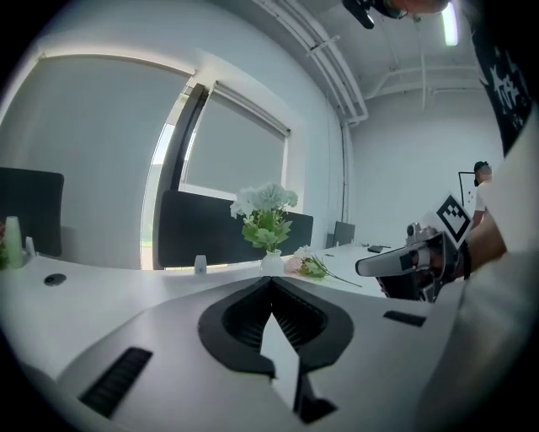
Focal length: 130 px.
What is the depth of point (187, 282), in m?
0.297
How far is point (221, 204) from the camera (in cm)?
41.4
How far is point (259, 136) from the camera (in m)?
0.815
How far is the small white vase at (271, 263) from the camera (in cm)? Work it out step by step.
True span ≈ 5.6 cm
Edges: (261, 263), (284, 263)
Span in the image = 284 − 261 = 23 px
Depth = focal length × true span / span in the image = 130 × 5.6 / 23 = 31.7 cm
